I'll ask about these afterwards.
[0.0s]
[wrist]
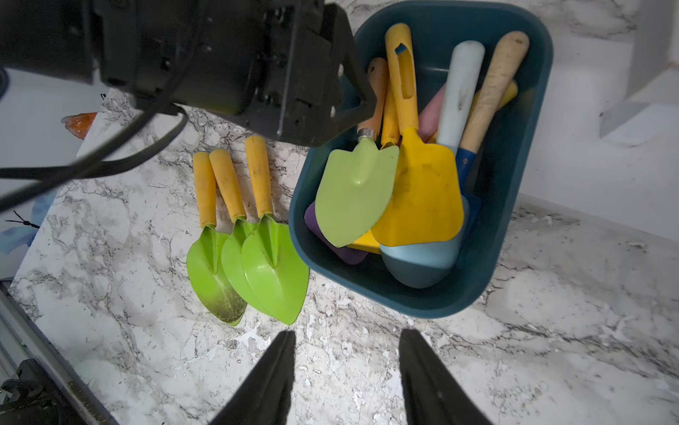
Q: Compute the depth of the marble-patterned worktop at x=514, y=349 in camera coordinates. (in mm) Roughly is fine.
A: 200 millimetres, roughly.
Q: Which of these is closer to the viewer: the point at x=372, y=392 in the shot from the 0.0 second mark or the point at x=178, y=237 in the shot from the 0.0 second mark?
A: It's the point at x=372, y=392 in the shot from the 0.0 second mark.
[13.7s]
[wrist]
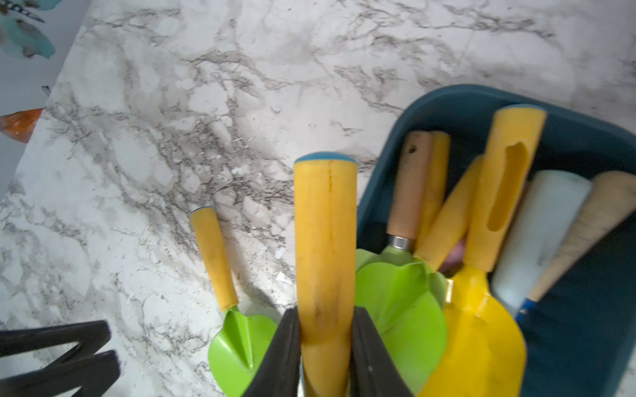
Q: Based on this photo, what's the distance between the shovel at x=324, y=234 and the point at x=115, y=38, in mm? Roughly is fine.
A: Roughly 438 millimetres.
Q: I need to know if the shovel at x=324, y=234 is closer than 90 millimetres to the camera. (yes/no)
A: yes
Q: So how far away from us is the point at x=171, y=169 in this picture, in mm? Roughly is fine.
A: Around 274 millimetres.
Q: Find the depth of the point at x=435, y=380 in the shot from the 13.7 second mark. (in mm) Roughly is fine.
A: Its depth is about 147 millimetres.
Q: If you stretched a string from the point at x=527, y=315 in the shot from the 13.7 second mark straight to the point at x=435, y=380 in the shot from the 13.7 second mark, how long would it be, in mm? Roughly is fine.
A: Approximately 105 millimetres.
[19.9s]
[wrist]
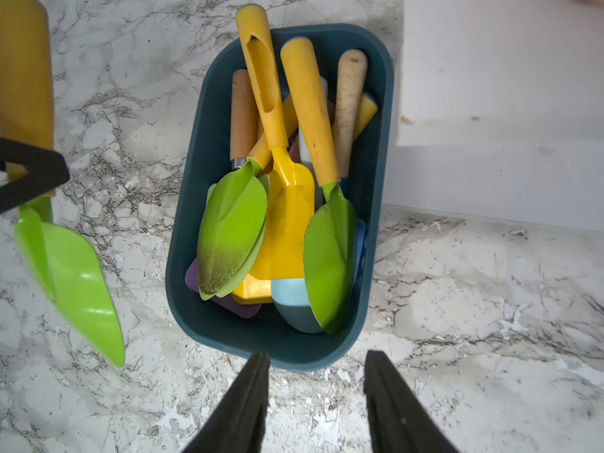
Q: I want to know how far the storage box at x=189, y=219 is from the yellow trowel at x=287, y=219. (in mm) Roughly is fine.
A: Roughly 86 millimetres.
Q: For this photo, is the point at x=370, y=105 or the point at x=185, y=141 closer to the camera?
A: It's the point at x=370, y=105.
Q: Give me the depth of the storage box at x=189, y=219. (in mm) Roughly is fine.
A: 220 millimetres, roughly.
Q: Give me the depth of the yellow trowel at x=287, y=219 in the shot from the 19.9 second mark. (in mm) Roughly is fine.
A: Maybe 206 millimetres.
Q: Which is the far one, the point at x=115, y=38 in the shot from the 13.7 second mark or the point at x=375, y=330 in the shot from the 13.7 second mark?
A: The more distant is the point at x=115, y=38 in the shot from the 13.7 second mark.
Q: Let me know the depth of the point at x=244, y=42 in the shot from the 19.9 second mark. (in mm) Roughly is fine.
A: That's 191 millimetres.
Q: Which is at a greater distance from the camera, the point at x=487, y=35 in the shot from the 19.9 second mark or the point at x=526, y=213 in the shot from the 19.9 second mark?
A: the point at x=526, y=213 in the shot from the 19.9 second mark
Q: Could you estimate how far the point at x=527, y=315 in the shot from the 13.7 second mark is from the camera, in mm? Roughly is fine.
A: The point at x=527, y=315 in the shot from the 13.7 second mark sits about 184 millimetres away.
